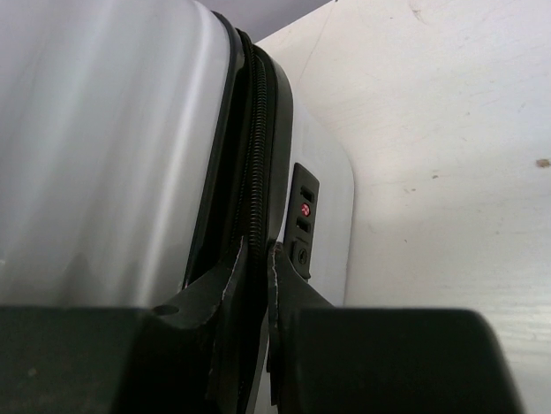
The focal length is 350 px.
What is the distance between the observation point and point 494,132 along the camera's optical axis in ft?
0.66

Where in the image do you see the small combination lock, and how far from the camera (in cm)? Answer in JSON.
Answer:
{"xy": [301, 219], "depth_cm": 17.7}

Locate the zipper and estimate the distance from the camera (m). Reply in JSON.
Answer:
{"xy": [256, 143], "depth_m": 0.154}

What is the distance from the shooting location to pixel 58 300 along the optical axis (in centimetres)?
10.5

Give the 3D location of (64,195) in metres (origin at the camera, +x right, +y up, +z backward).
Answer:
(-0.066, 0.004, -0.107)

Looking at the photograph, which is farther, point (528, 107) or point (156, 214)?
point (528, 107)

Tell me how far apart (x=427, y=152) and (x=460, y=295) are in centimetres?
9.0

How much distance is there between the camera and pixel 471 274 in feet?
0.60

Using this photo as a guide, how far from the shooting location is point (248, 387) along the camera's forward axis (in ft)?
0.41

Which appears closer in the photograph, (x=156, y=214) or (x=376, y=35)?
(x=156, y=214)

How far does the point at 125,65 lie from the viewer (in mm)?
123

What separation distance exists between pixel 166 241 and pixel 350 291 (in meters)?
0.14

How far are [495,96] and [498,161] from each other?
0.04 meters

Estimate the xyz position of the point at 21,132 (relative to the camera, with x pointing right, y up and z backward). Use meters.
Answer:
(-0.075, 0.022, -0.101)

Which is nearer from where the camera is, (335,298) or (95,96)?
(95,96)

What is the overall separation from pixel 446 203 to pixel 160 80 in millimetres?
169

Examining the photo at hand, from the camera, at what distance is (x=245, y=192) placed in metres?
0.15

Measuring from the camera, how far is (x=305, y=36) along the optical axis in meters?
0.34

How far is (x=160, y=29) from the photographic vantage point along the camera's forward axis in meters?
0.13
